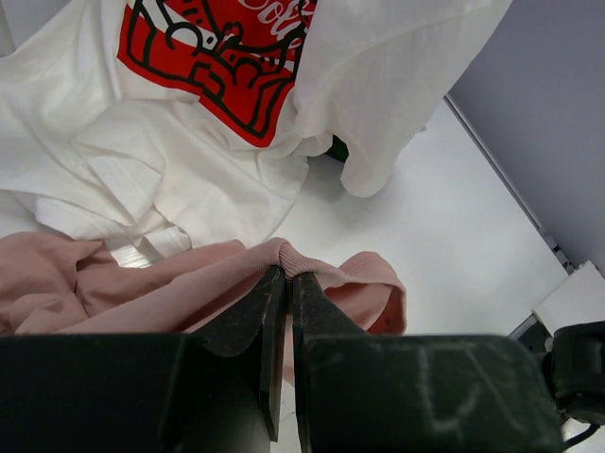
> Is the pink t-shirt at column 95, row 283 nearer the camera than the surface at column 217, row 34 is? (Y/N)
Y
